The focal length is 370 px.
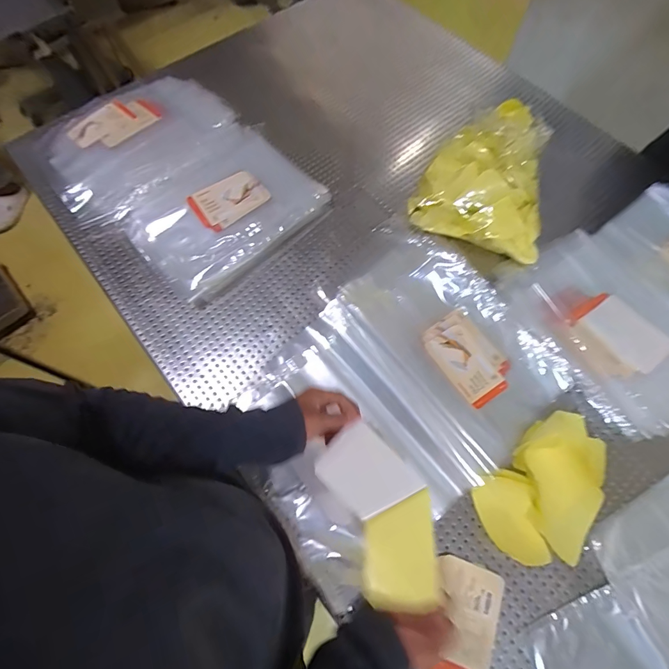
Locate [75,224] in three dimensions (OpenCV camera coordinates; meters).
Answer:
(-0.507, -0.216, 0.732)

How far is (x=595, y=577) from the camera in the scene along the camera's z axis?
521 mm

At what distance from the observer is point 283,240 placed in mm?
708

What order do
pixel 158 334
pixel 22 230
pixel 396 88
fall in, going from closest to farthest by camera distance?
pixel 158 334
pixel 396 88
pixel 22 230

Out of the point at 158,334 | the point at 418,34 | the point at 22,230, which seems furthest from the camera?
the point at 22,230

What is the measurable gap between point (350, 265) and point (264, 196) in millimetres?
214

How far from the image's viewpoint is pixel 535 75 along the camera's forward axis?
1.372 m

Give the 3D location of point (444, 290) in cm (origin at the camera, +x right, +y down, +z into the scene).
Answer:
(18.5, -7.4, 63.0)

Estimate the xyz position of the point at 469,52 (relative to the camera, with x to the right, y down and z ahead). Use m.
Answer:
(0.419, -0.876, 1.156)

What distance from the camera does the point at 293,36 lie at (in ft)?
3.020

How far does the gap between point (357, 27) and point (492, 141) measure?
57.8 cm

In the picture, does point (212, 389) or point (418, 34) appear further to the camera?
point (418, 34)

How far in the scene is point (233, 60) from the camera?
0.903 m

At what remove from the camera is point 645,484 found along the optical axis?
567 millimetres

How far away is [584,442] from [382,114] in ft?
3.826

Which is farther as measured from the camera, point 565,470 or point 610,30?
point 610,30

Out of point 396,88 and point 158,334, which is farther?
point 396,88

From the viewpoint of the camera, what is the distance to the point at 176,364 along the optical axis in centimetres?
62.5

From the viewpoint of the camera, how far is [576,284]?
2.250ft

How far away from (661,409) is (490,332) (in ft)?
0.940

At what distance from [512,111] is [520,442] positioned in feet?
2.052

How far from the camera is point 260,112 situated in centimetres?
106.5

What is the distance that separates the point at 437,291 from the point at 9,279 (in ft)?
5.582
